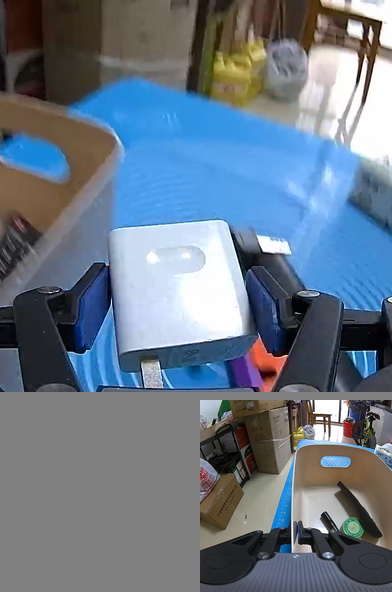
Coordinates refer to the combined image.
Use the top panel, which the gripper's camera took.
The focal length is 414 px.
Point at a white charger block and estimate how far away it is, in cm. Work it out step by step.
Position in the image: (177, 283)
Opposite edges: (112, 302), (246, 288)
Size in pixels = √((246 − 112)² + (302 − 288)²) = 135 px
Physical size ≈ 4.0 cm
Distance = focal length × physical size / size in pixels = 414 × 4.0 / 135 = 12.3 cm
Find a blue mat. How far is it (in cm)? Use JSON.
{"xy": [238, 155], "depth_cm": 49.8}
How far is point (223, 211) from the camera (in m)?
0.409
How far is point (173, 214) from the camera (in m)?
0.398
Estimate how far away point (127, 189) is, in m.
0.425
